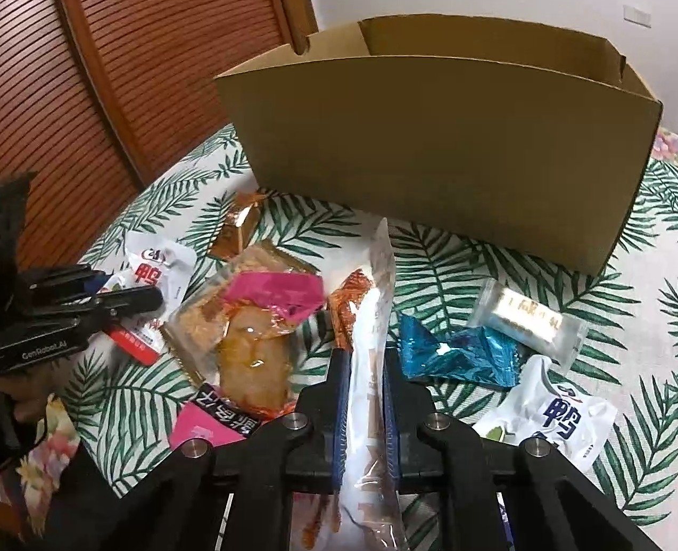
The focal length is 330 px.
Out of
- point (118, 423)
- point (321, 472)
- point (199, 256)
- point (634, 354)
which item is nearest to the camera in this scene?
point (321, 472)

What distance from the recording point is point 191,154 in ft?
1.465

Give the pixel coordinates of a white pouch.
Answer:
(552, 415)

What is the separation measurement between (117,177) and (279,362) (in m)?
0.819

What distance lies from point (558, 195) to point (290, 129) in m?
0.186

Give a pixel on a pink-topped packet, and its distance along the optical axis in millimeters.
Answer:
(259,330), 155 millimeters

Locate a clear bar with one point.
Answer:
[531, 319]

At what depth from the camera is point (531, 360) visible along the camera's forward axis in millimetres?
138

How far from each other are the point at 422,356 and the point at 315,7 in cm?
230.2

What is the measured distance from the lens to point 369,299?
0.461ft

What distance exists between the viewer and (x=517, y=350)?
14.5cm

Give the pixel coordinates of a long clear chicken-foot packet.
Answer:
(371, 346)

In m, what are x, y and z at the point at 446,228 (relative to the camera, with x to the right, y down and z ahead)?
(0.074, -0.033, 0.218)

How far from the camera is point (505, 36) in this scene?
0.814ft

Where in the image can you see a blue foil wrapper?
(456, 351)

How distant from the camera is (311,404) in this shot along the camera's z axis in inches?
3.52

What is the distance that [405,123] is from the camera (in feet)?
0.556

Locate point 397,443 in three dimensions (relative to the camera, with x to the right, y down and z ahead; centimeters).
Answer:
(1.4, 4.2, 7.3)

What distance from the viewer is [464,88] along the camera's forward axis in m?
0.132

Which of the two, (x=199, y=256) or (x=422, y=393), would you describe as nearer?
(x=422, y=393)

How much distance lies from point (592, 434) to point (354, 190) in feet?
0.734

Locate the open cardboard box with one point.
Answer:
[440,154]

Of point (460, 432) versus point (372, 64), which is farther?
point (372, 64)
